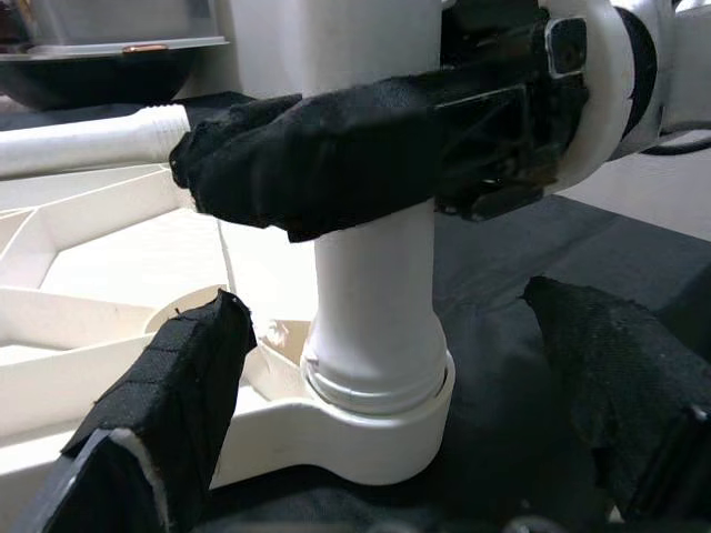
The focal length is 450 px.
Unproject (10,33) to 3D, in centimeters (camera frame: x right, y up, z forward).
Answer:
(-64.3, 42.8, 81.8)

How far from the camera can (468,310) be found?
10.18 inches

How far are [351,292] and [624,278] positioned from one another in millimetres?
229

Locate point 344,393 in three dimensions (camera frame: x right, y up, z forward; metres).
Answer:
(-0.006, -0.044, 0.158)

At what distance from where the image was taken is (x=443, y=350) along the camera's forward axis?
170 millimetres

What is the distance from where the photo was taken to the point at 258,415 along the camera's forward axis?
16.0 centimetres

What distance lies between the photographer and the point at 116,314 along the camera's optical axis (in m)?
0.21

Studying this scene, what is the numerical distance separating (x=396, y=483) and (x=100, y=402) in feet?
0.43

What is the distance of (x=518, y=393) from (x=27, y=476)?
18.8 centimetres

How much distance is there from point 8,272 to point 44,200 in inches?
4.64

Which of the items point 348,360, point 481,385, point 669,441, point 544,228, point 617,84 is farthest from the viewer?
point 544,228

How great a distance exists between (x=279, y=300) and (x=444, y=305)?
0.10m

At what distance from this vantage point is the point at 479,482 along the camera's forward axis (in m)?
0.17

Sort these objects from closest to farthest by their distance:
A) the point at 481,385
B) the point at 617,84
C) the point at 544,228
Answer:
the point at 617,84 → the point at 481,385 → the point at 544,228

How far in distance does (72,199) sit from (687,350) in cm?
37.8

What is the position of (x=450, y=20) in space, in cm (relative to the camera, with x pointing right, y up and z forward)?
(2.2, 6.3, 11.4)

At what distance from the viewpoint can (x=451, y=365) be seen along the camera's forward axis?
6.99 inches

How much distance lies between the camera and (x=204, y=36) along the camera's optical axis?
83.0 centimetres

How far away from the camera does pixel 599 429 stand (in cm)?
7.6

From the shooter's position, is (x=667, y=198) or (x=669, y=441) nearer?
(x=669, y=441)

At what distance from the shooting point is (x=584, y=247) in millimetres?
331

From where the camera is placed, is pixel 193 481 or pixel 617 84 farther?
pixel 617 84
